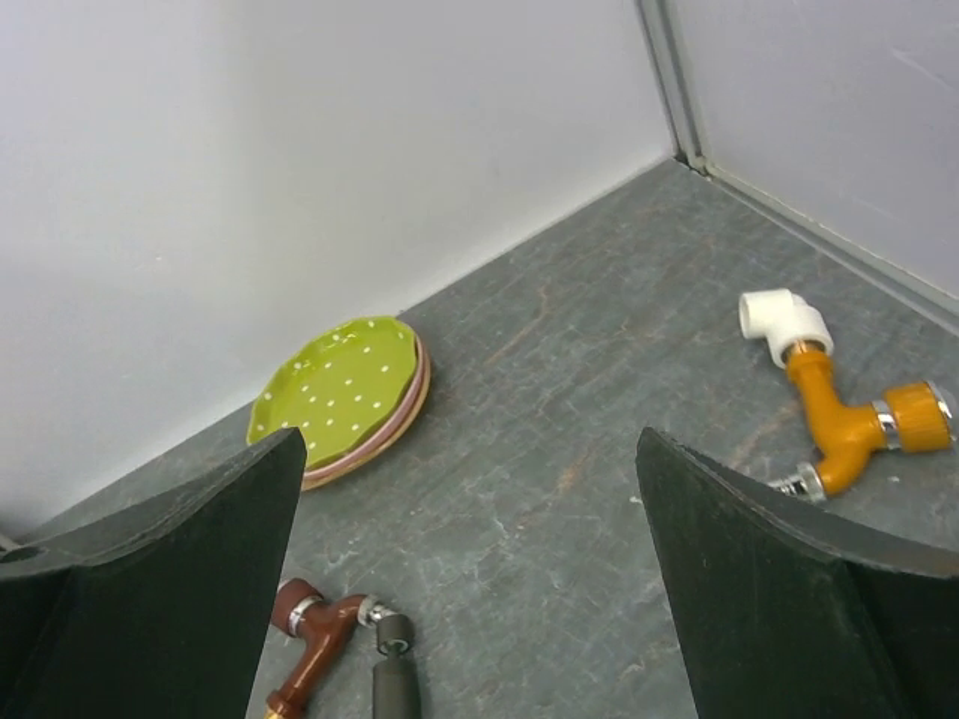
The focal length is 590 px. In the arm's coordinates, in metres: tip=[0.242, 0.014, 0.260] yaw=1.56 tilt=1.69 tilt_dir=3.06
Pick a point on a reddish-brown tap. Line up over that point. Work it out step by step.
Reddish-brown tap: pixel (304, 614)
Going straight down, the gripper lands: below the picture
Gap right in the picture ≈ -0.249 m
Gap up in the picture ≈ 0.097 m
Picture right, in the arm's axes = (cos(yaw), sin(yaw)) = (cos(1.56), sin(1.56)) = (0.011, 1.000)
Picture up, in the arm's axes = (-sin(yaw), cos(yaw)) = (-1.000, 0.011)
Move = gap right · picture right + gap up · picture up = -0.249 · (0.011, 1.000) + 0.097 · (-1.000, 0.011) = (-0.100, -0.248) m
Target = tip + move = (0.242, 0.014) + (-0.100, -0.248) = (0.142, -0.234) m
Length of the move = √((-0.100)² + (-0.248)²) = 0.267 m
Lined up already (within 0.02 m)? 0.267 ≥ 0.02, so no
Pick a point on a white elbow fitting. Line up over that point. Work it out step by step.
White elbow fitting: pixel (776, 315)
Going straight down, the gripper lands: below the picture
Gap right in the picture ≈ 0.129 m
Gap up in the picture ≈ 0.223 m
Picture right, in the arm's axes = (cos(yaw), sin(yaw)) = (cos(1.56), sin(1.56)) = (0.011, 1.000)
Picture up, in the arm's axes = (-sin(yaw), cos(yaw)) = (-1.000, 0.011)
Move = gap right · picture right + gap up · picture up = 0.129 · (0.011, 1.000) + 0.223 · (-1.000, 0.011) = (-0.222, 0.131) m
Target = tip + move = (0.242, 0.014) + (-0.222, 0.131) = (0.020, 0.145) m
Length of the move = √((-0.222)² + 0.131²) = 0.258 m
Lined up already (within 0.02 m)? 0.258 ≥ 0.02, so no
